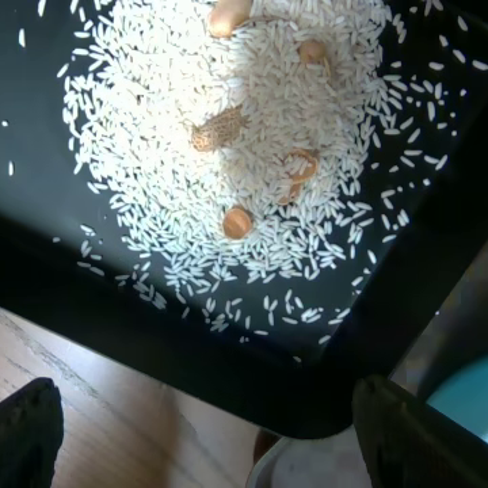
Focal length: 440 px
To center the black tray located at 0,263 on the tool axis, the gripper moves 8.9 centimeters left and 2.0 centimeters down.
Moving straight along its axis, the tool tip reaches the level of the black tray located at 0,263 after 9.9 centimeters.
